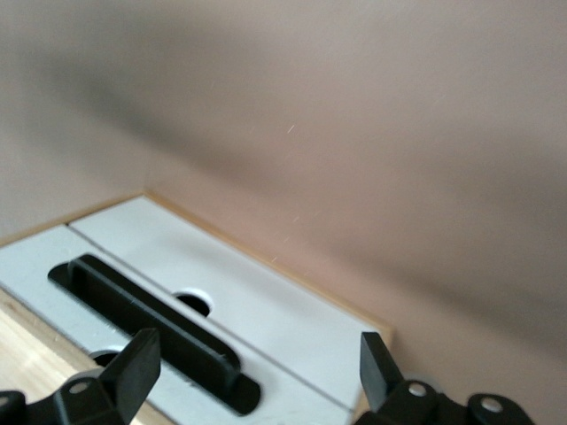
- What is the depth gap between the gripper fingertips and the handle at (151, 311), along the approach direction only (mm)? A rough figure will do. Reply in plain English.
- Counting only the direction the gripper points, the handle at (151, 311) is ahead of the jaw tips by 89 millimeters.
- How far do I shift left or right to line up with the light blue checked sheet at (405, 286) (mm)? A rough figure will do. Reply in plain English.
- I don't see any light blue checked sheet in this image.
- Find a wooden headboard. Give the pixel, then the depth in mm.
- I can't find the wooden headboard in this picture.
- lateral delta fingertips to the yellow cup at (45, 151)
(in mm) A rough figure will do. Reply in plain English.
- No yellow cup in view, so I can't say.
